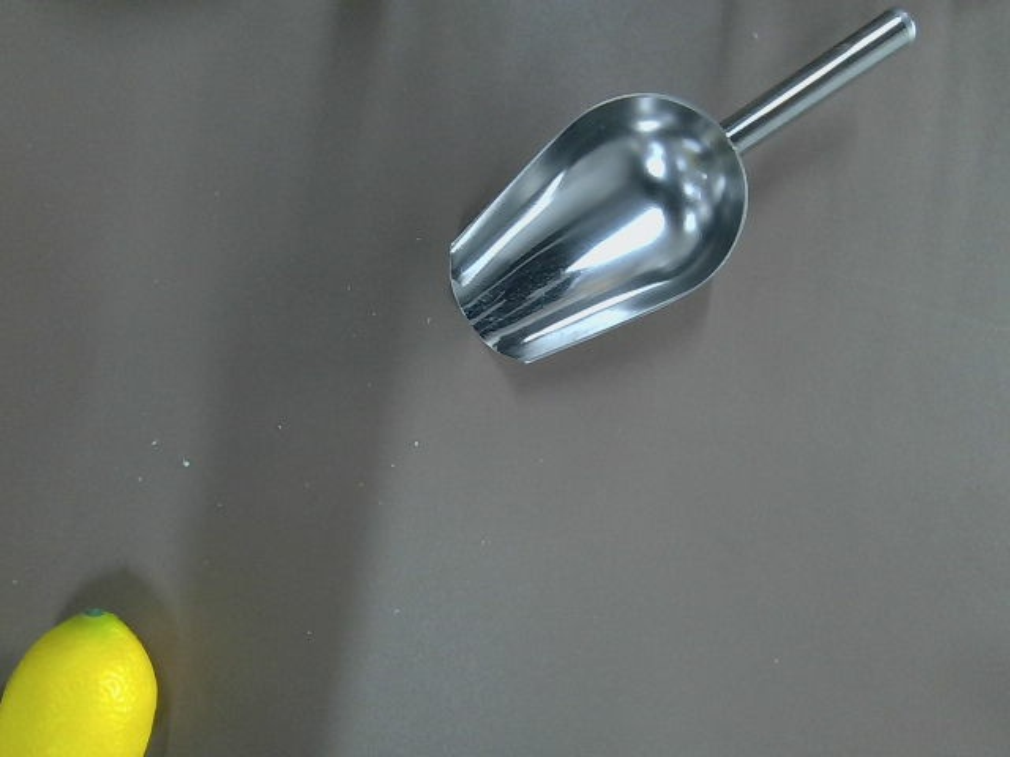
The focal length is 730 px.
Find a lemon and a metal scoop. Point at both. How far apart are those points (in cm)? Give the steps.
Lemon: at (82, 689), depth ≈ 32.5 cm
Metal scoop: at (625, 213), depth ≈ 35.3 cm
Gap in the image plane ≈ 33.0 cm
Depth gap = 35.3 − 32.5 = 2.8 cm
Total distance = √(gap in the image plane² + depth gap²) = √(33.0² + 2.8²) = 33.1 cm
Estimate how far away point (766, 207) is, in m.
0.38
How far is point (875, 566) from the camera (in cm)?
38.1
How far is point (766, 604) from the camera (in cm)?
38.0
